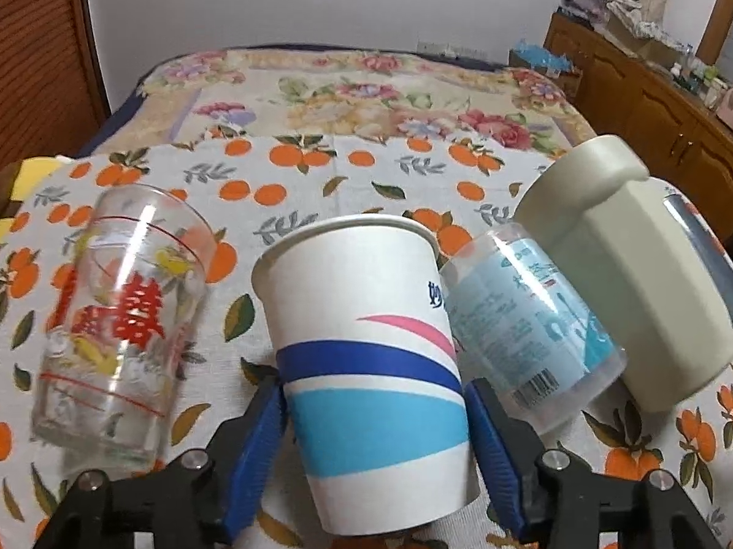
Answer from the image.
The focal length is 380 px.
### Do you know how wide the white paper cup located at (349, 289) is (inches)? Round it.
2 in

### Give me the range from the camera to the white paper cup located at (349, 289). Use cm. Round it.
10 cm

